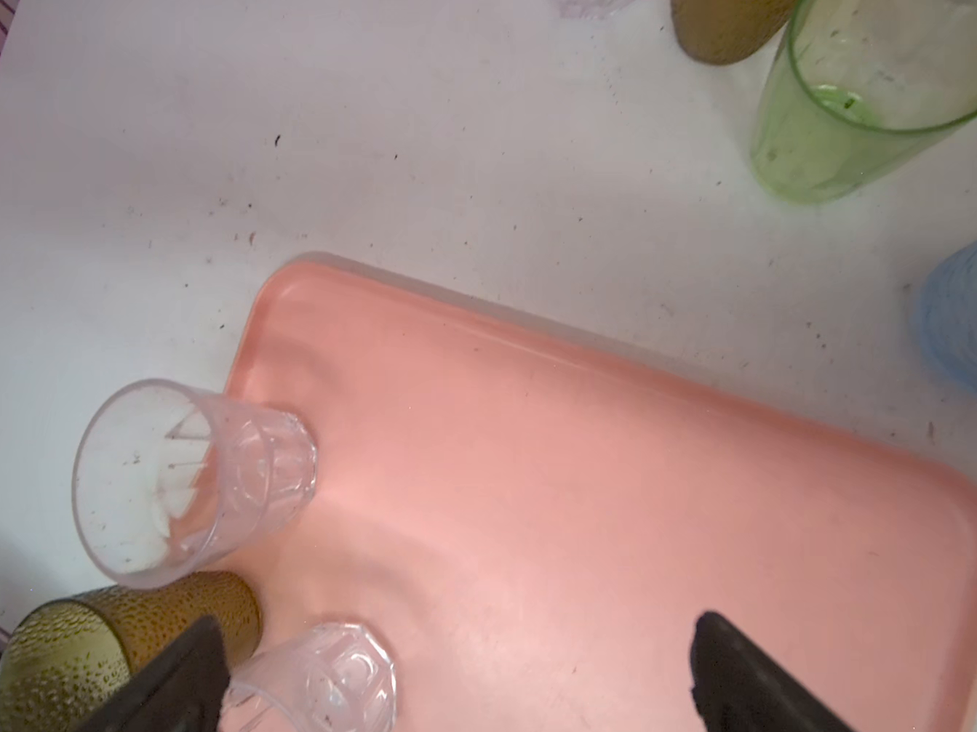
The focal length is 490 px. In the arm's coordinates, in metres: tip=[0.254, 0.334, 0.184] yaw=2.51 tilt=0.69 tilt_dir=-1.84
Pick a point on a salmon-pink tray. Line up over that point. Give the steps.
Salmon-pink tray: at (553, 501)
Spot straight below the gripper: (534, 521)
Gap right in the image ≈ 0.010 m
Gap up in the image ≈ 0.010 m
Image right, in the arm's axes = (cos(yaw), sin(yaw)) = (cos(2.51), sin(2.51)) = (-0.807, 0.590)
Image up, in the arm's axes = (-sin(yaw), cos(yaw)) = (-0.590, -0.807)
Move = gap right × image right + gap up × image up = 0.010 × (-0.807, 0.590) + 0.010 × (-0.590, -0.807) = (-0.014, -0.002) m
Goal = tip + move = (0.254, 0.334) + (-0.014, -0.002) = (0.240, 0.332) m
Length of the move = √((-0.014)² + (-0.002)²) = 0.014 m
Lined up to begin with (within 0.02 m)? 0.014 < 0.02, so yes
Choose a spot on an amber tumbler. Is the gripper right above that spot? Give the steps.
Amber tumbler: at (92, 638)
Spot straight below the gripper: (534, 521)
Gap right in the image ≈ -0.169 m
Gap up in the image ≈ -0.036 m
Image right, in the arm's axes = (cos(yaw), sin(yaw)) = (cos(2.51), sin(2.51)) = (-0.807, 0.590)
Image up, in the arm's axes = (-sin(yaw), cos(yaw)) = (-0.590, -0.807)
Move = gap right × image right + gap up × image up = -0.169 × (-0.807, 0.590) + (-0.036) × (-0.590, -0.807) = (0.158, -0.071) m
Goal = tip + move = (0.254, 0.334) + (0.158, -0.071) = (0.412, 0.263) m
Length of the move = √(0.158² + (-0.071)²) = 0.173 m
Lined up (within 0.02 m)? 0.173 ≥ 0.02, so no
